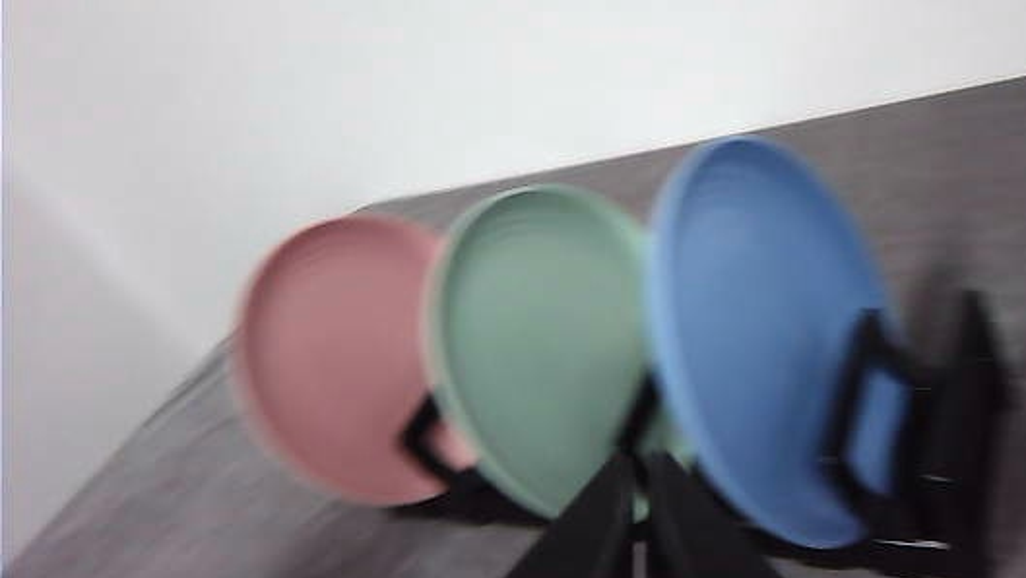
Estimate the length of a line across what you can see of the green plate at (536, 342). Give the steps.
Real span ≈ 18.5 cm
Edge pixels: (532, 187), (542, 514)
Span in pixels = √((542 − 532)² + (514 − 187)²) = 327 px
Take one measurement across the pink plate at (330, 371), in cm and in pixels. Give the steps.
Real span ≈ 18.3 cm
Edge pixels: (333, 220), (342, 496)
Span in pixels = √((342 − 333)² + (496 − 220)²) = 276 px
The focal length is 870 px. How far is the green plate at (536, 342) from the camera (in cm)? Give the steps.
Distance = focal length × real span / span in pixels = 870 × 18.5 / 327 = 49.2 cm
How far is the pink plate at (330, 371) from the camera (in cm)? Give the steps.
Distance = focal length × real span / span in pixels = 870 × 18.3 / 276 = 57.7 cm
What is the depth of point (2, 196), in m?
1.41
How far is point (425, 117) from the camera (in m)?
1.00
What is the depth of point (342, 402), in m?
0.58
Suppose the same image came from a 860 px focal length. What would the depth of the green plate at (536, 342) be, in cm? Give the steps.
Distance = focal length × real span / span in pixels = 860 × 18.5 / 327 = 48.7 cm
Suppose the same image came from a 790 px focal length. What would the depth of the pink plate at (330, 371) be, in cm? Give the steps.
Distance = focal length × real span / span in pixels = 790 × 18.3 / 276 = 52.4 cm
